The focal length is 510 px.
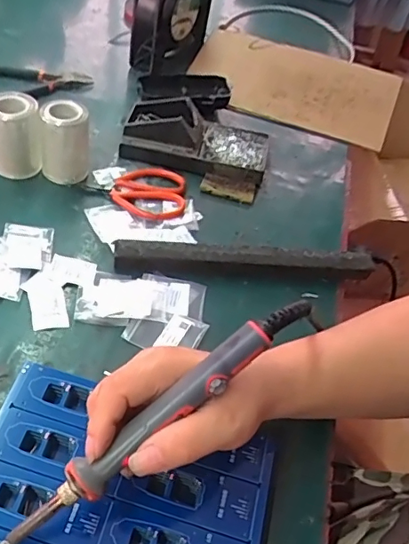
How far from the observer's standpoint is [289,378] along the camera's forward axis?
1.083ft

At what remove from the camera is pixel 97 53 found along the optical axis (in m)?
0.761

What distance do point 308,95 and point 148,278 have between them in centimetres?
37.5

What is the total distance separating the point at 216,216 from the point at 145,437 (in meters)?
0.321

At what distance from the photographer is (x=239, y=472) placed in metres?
0.340

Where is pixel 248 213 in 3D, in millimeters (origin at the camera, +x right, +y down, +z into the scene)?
(41, -54, 563)

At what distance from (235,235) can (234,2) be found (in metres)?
0.614

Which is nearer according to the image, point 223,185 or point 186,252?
point 186,252

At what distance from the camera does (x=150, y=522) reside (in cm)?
30.0

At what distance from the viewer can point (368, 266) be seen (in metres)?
0.513

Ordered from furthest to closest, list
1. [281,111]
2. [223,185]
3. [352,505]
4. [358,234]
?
[358,234] → [281,111] → [223,185] → [352,505]

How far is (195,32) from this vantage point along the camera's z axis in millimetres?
768

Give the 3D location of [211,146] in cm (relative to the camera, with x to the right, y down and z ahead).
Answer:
(0.2, -13.2, 62.1)

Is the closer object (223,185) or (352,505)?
(352,505)

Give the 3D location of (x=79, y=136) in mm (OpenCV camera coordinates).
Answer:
(-125, -128, 525)

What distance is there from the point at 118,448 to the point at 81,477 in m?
0.027

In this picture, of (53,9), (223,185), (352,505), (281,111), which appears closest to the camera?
(352,505)

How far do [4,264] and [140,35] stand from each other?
40.7cm

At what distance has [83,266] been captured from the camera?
18.35 inches

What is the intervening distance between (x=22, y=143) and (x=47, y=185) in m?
0.046

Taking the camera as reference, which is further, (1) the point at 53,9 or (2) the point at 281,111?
(1) the point at 53,9

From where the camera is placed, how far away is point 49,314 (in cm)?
42.3

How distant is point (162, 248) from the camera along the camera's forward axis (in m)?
0.480
